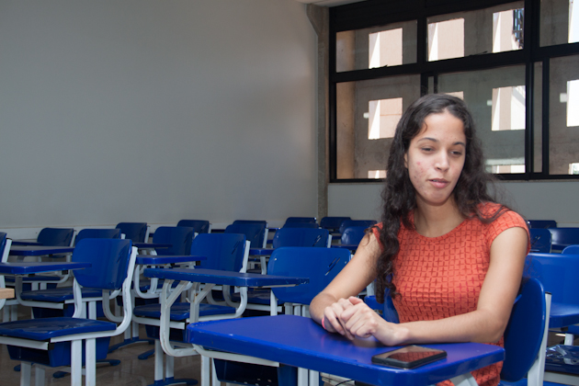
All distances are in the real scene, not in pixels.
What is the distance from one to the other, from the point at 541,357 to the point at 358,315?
25.0 inches

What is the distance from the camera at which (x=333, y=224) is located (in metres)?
7.83

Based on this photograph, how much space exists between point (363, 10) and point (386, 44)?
705 mm

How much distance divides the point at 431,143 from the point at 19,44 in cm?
496

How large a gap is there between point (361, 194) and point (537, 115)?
2.80 m

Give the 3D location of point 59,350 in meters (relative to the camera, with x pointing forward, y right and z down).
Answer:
(2.32, -0.95, 0.65)

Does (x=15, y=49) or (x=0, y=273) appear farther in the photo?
(x=15, y=49)

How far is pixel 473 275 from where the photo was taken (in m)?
1.27

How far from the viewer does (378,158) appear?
896 centimetres

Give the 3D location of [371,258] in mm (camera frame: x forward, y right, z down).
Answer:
(1453, 213, 170)

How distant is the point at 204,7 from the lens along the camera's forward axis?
709 centimetres

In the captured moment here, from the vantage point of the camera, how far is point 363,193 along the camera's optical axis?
898cm

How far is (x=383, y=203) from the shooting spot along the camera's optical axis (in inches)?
58.7

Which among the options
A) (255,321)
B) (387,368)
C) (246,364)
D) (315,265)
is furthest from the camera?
(315,265)

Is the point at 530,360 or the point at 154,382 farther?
the point at 154,382

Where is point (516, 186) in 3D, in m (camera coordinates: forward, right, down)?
(7.80, 3.14, -0.10)

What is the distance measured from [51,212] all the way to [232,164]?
2617 millimetres

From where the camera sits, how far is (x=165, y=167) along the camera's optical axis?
6.49 meters

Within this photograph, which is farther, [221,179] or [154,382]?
[221,179]

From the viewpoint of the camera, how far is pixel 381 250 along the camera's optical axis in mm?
1451

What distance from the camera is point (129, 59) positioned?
20.1 feet

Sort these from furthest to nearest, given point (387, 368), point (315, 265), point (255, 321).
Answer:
point (315, 265)
point (255, 321)
point (387, 368)

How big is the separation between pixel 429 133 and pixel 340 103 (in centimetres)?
813
